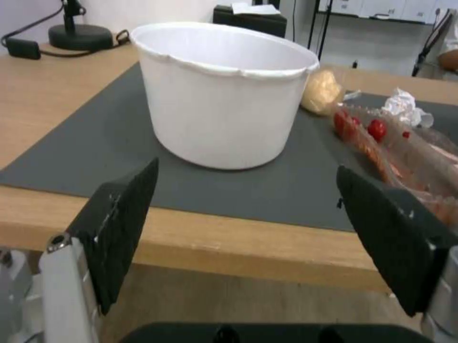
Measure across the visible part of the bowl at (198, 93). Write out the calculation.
Actual span ~ 17.5 cm
Opposite edges: (144, 85), (297, 109)
Span in the image = sqrt((297 - 144)**2 + (109 - 85)**2) = 155 px
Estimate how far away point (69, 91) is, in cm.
37.3
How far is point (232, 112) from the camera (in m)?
0.227
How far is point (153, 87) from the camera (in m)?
0.241
